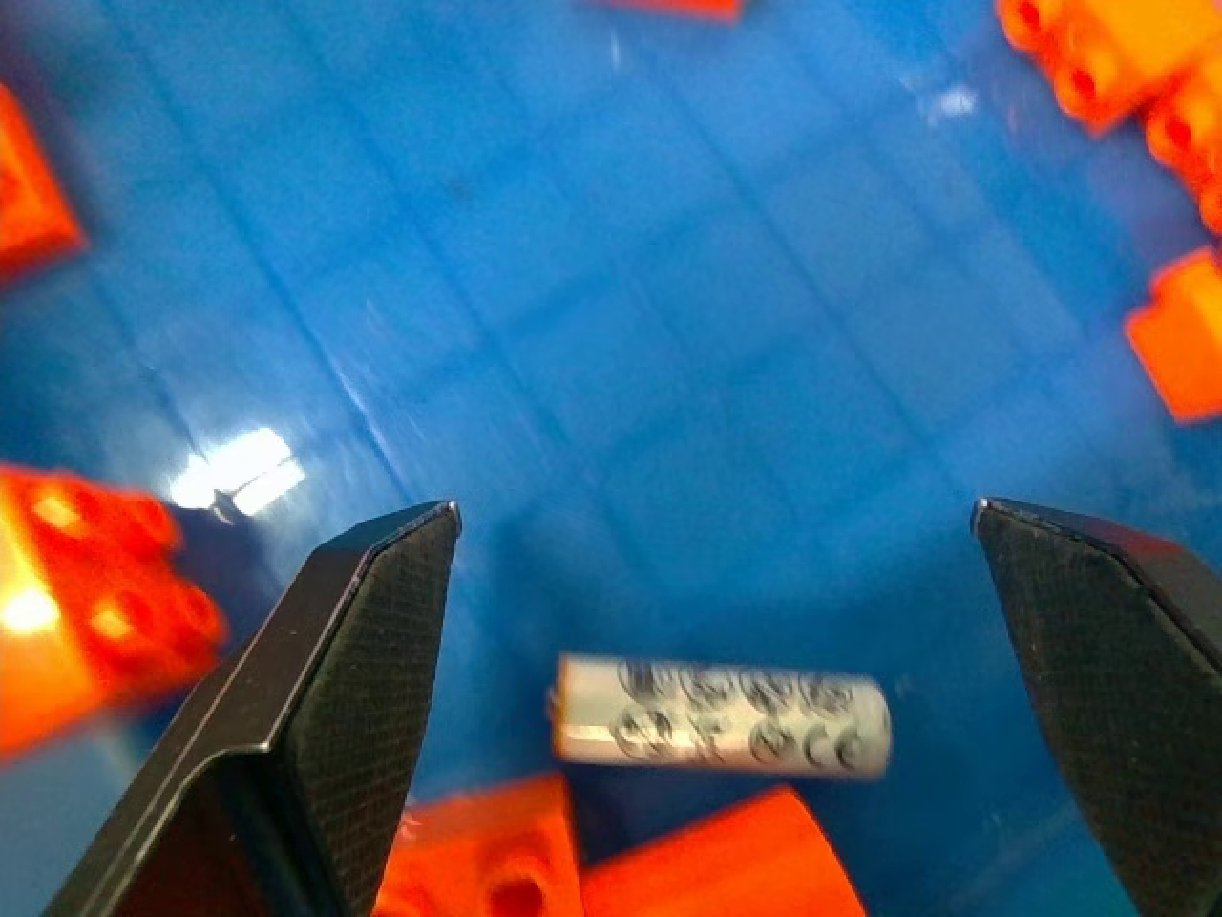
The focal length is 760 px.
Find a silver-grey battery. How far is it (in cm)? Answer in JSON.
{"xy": [724, 711], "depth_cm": 10.7}
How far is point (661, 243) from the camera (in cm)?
14.0
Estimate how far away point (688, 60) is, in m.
0.148
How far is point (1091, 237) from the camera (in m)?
0.147
